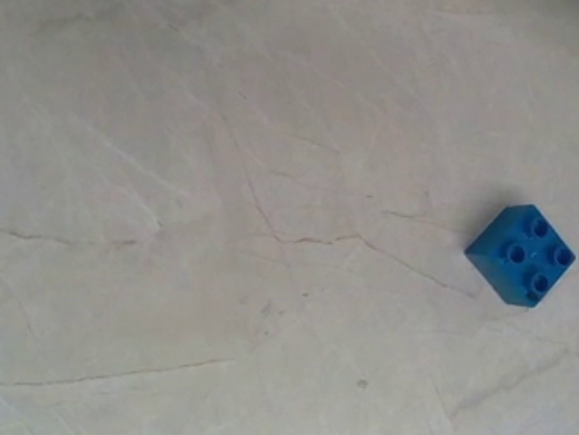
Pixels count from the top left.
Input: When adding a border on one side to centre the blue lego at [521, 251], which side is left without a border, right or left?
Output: Left.
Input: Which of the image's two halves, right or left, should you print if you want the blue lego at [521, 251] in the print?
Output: Right.
